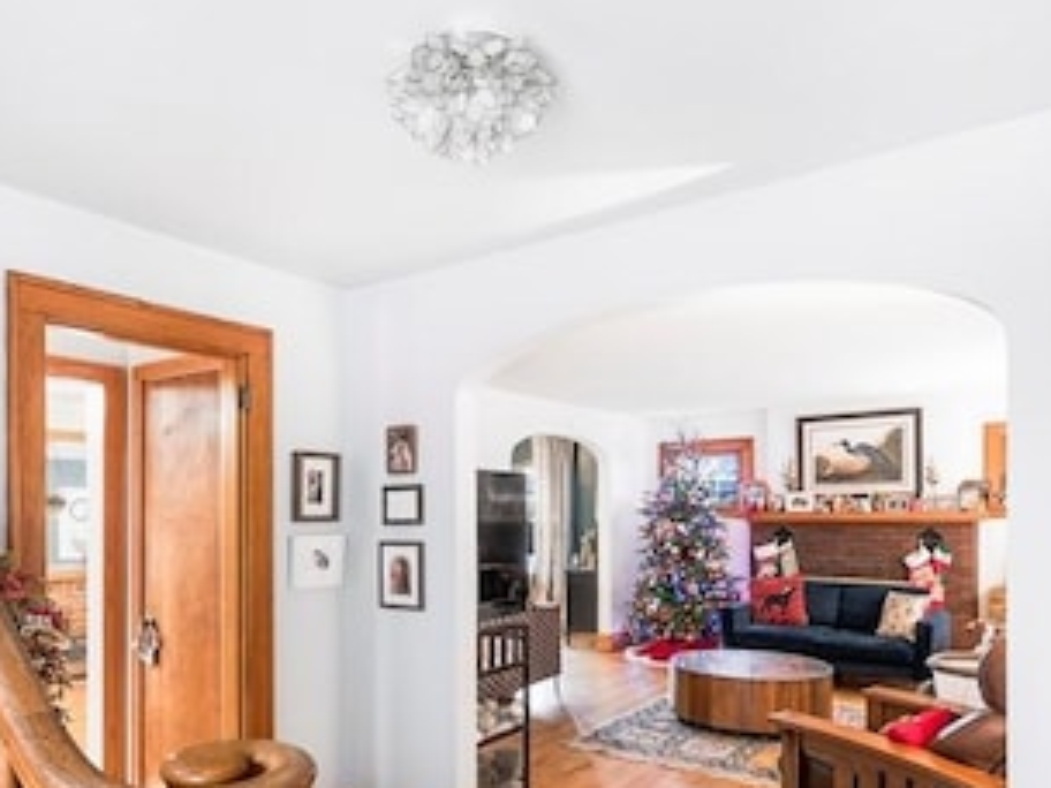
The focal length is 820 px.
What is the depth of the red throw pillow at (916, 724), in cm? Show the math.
Endpoints: (893, 742), (956, 710)
Actual size ≈ 25.9 cm
Apparent size = sqrt((956 - 893)^2 + (742 - 710)^2) = 71 px
Depth = focal length * actual size / apparent size = 820 * 25.9 / 71 = 299.1 cm
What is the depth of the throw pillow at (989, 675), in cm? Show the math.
Endpoints: (994, 636), (995, 714)
Actual size ≈ 29.3 cm
Apparent size = sqrt((995 - 994)^2 + (714 - 636)^2) = 78 px
Depth = focal length * actual size / apparent size = 820 * 29.3 / 78 = 308.0 cm
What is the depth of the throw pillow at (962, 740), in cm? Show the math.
Endpoints: (928, 748), (1006, 748)
Actual size ≈ 26.4 cm
Apparent size = 1006 - 928 = 78 px
Depth = focal length * actual size / apparent size = 820 * 26.4 / 78 = 277.5 cm
